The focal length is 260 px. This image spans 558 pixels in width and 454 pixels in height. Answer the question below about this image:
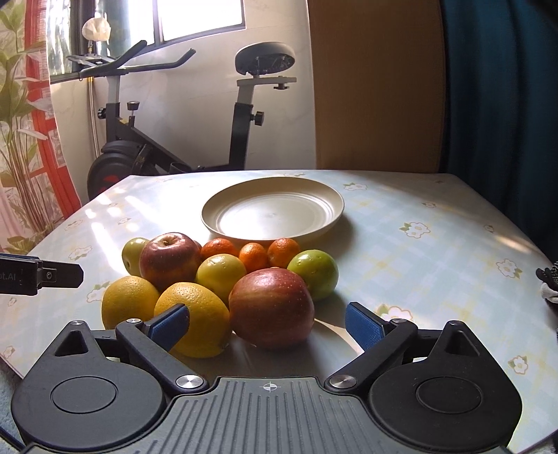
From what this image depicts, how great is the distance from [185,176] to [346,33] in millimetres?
502

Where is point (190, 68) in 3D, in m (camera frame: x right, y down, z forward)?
(-0.368, -0.830, 1.006)

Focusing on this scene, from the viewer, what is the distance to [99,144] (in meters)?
1.23

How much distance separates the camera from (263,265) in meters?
0.25

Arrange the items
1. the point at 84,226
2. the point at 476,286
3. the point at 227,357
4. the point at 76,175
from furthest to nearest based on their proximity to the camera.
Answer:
the point at 76,175 > the point at 84,226 > the point at 476,286 > the point at 227,357

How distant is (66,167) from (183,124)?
0.64m

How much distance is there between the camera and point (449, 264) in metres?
0.25

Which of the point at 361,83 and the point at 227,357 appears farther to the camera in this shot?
the point at 361,83

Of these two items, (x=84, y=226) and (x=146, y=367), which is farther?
(x=84, y=226)

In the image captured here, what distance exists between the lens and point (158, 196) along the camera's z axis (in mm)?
494

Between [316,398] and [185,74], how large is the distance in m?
1.35

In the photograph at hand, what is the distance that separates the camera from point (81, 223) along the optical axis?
43.0cm

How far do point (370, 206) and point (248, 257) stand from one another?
22.8 cm

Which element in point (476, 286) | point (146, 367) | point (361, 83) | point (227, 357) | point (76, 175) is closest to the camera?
point (146, 367)

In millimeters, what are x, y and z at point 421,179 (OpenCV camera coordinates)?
(324, -131, 468)

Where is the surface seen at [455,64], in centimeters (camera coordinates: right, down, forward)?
(44.0, -41.5, 37.7)

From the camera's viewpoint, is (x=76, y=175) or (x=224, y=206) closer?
(x=224, y=206)

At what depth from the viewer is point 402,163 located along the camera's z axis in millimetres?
550

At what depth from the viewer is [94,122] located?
1155 mm

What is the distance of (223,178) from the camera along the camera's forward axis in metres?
0.54

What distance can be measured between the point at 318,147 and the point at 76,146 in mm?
1298

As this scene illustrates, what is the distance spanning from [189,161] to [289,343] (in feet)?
4.18

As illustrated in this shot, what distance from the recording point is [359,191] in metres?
0.43
